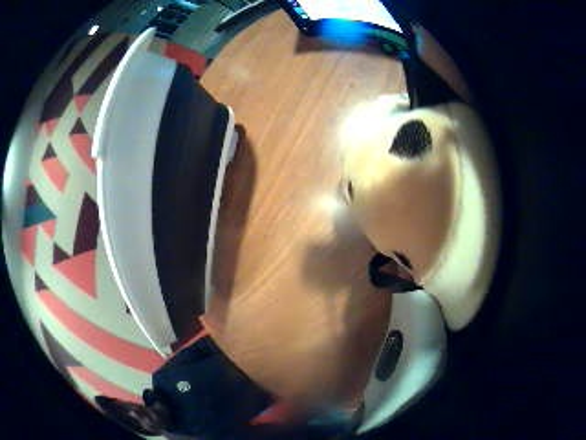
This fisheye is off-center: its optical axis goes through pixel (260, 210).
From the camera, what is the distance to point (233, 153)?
0.568 ft

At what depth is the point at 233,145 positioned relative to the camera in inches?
6.68

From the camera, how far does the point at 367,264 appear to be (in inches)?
5.28
